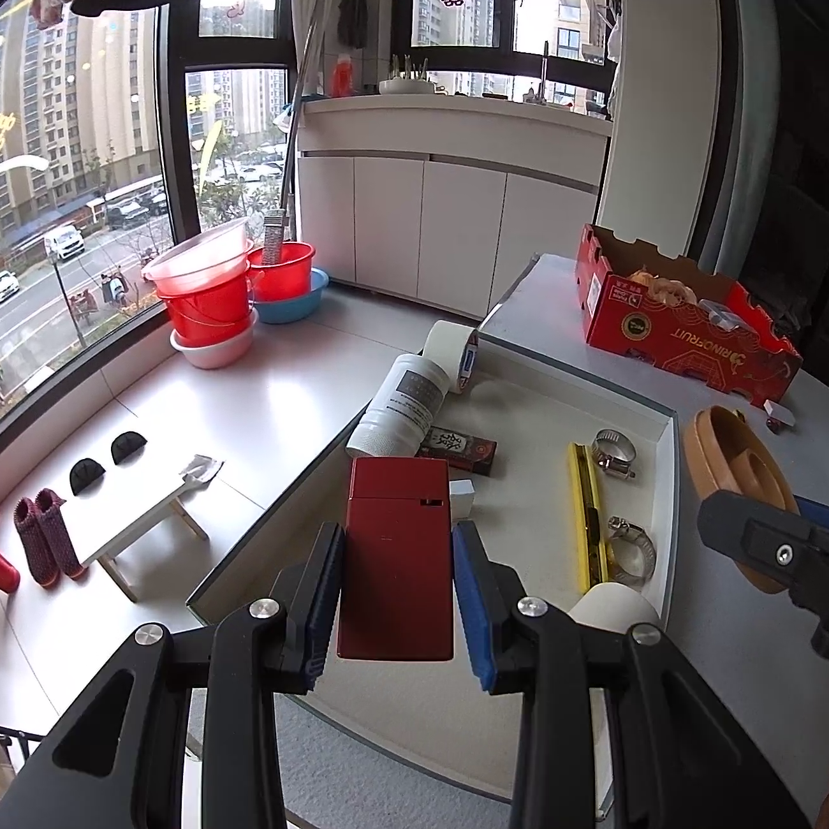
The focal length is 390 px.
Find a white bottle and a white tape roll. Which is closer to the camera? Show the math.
White bottle: at (393, 424), depth ≈ 21.7 cm
White tape roll: at (450, 344), depth ≈ 27.0 cm
Comparison: 21.7 < 27.0
Closer: white bottle
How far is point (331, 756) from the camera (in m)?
0.13
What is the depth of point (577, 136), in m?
0.77
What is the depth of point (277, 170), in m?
1.32
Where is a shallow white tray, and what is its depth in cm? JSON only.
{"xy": [429, 715], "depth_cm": 14.6}
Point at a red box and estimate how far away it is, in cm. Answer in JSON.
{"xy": [627, 315], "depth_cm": 34.0}
